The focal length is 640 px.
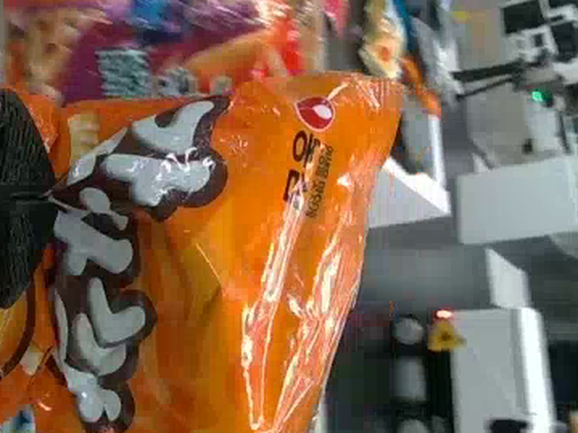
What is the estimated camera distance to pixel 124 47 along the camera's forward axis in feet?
1.255

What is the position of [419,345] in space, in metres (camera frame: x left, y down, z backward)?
(-0.698, 0.692, -3.458)

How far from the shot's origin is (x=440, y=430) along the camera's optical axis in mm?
3322

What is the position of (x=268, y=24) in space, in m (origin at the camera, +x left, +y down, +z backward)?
(0.013, -0.123, -0.402)

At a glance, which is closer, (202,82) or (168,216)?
(168,216)

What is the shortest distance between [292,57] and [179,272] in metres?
0.293

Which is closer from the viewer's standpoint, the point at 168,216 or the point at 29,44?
the point at 168,216

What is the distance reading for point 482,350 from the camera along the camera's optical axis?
323.4 cm

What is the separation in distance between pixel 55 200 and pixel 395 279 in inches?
138.61

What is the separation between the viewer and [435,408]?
10.996 ft

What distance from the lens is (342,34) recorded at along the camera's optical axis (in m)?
1.376

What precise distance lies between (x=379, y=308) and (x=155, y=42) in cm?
306.5

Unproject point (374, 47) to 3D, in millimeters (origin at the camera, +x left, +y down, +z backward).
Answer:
(-191, -381, -1421)

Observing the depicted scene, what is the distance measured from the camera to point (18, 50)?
37.1 cm

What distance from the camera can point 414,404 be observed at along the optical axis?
3.505 meters

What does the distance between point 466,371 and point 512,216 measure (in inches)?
86.88

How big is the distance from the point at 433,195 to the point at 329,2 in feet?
3.768

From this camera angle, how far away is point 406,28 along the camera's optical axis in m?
1.594

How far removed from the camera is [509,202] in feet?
16.800

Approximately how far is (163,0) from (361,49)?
43.13 inches

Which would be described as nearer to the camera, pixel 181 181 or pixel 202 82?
pixel 181 181
